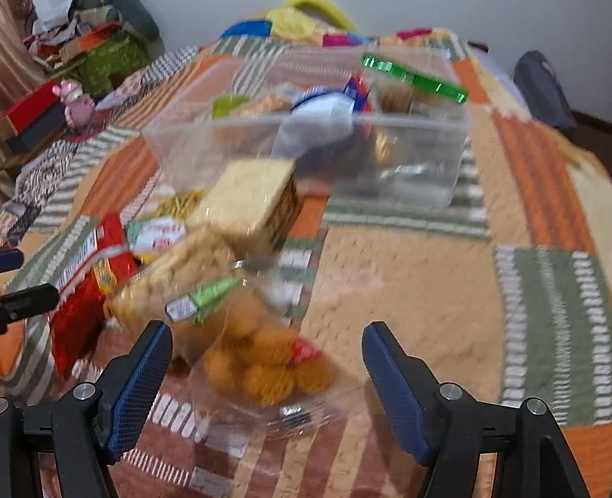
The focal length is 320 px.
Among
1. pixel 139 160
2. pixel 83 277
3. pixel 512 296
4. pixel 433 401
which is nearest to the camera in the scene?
pixel 433 401

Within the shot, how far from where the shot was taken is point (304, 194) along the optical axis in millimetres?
253

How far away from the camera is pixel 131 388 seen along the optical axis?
7.0 centimetres

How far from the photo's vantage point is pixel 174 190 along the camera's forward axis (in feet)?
0.947

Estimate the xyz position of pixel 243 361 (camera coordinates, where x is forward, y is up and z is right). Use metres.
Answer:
(0.131, -0.049, -0.026)

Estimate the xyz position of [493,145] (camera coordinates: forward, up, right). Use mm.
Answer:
(258, 96, 182)

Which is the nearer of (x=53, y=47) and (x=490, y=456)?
(x=490, y=456)

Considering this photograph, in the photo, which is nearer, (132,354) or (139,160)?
(132,354)

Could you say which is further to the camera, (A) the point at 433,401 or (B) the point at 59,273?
(B) the point at 59,273

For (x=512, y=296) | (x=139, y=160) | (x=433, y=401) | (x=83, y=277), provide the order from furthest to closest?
(x=139, y=160) → (x=83, y=277) → (x=512, y=296) → (x=433, y=401)

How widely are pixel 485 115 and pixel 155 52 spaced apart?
1926 millimetres

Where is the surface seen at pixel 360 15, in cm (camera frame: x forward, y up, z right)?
(125.4, 112.6, 30.6)

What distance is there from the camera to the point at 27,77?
110.0cm

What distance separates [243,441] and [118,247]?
6.32 inches

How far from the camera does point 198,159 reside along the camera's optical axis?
250mm

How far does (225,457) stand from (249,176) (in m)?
0.180

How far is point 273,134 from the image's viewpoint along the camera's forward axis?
21.6cm

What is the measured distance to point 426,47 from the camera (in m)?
0.583

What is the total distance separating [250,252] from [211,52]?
0.717 metres

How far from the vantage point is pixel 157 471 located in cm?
12.3

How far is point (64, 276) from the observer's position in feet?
0.679

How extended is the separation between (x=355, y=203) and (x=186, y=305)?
14.9cm

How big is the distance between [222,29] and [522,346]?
1840mm
